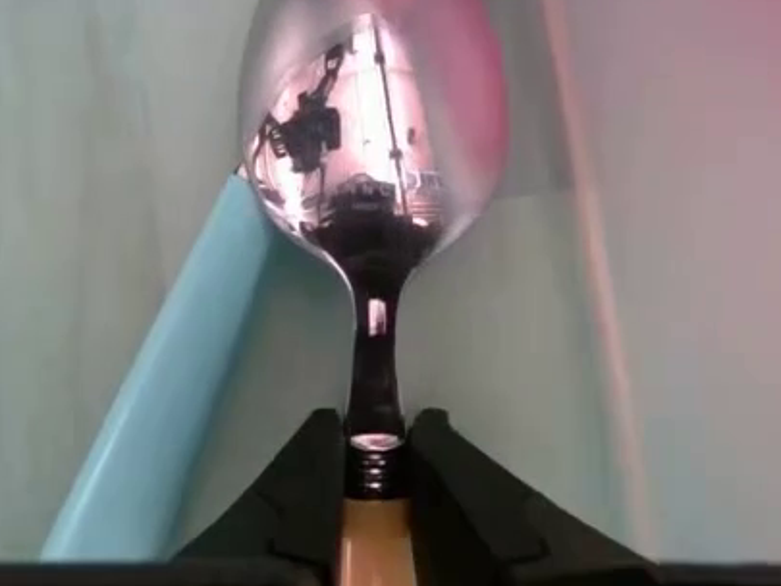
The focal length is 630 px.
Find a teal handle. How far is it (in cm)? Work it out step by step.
Position in the image: (114, 525)
Endpoints: (133, 365), (215, 405)
Apparent span = √((215 − 133)² + (405 − 365)²) = 91 px
Physical span ≈ 1.5 cm
Depth = focal length × physical span ÷ apparent span = 630 × 1.5 ÷ 91 = 10.4 cm
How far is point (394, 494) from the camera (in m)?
0.094
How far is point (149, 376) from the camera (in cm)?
10.3
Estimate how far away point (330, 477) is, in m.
0.079
